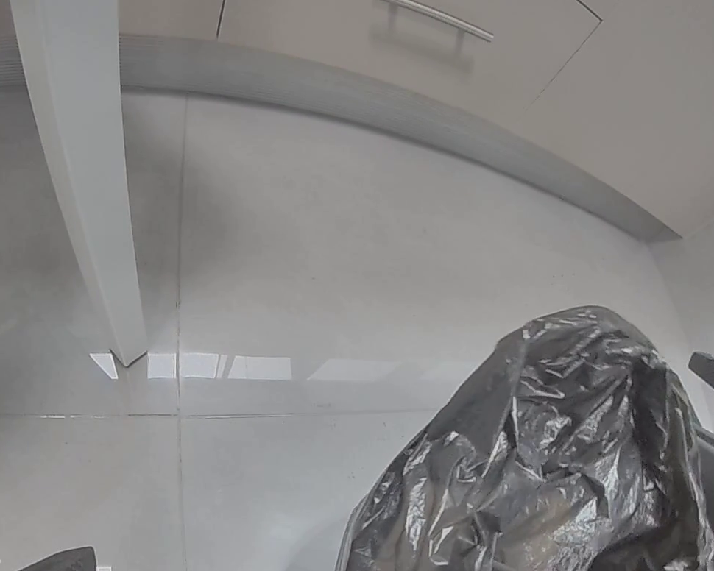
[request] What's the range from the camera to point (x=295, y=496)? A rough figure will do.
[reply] Point (x=295, y=496) has a depth from the camera of 28 cm.
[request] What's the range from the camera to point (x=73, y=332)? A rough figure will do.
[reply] Point (x=73, y=332) has a depth from the camera of 26 cm.
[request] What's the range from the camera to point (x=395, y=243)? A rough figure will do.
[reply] Point (x=395, y=243) has a depth from the camera of 51 cm.
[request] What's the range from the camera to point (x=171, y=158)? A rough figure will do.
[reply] Point (x=171, y=158) has a depth from the camera of 42 cm.
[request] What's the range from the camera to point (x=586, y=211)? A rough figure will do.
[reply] Point (x=586, y=211) has a depth from the camera of 93 cm.
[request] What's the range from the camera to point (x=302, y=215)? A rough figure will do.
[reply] Point (x=302, y=215) has a depth from the camera of 46 cm.
